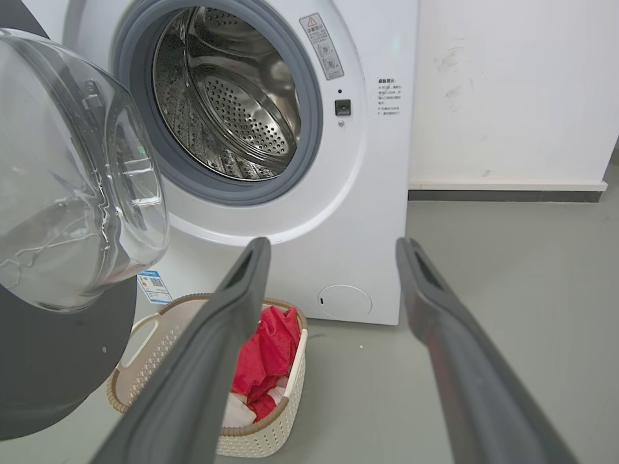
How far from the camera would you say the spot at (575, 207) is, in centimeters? About 98.2 cm.
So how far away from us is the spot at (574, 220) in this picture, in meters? About 0.928 m.
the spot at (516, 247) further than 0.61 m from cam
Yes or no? Yes.
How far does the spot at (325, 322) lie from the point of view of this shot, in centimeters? About 74.2 cm.
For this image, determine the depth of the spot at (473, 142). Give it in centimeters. About 98.3 cm.
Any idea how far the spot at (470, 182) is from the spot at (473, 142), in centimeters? About 13.8 cm.
